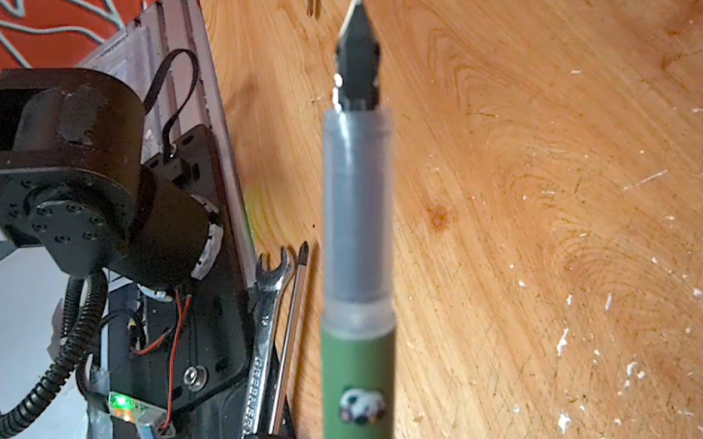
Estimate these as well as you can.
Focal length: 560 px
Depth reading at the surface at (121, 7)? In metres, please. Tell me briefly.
0.578 m.
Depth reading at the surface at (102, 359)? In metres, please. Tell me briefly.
0.387 m.
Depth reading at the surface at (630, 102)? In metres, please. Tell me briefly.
0.289 m.
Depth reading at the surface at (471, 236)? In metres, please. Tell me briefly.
0.302 m.
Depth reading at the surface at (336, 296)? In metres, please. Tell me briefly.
0.082 m.
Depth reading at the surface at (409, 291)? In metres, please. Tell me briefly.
0.307 m.
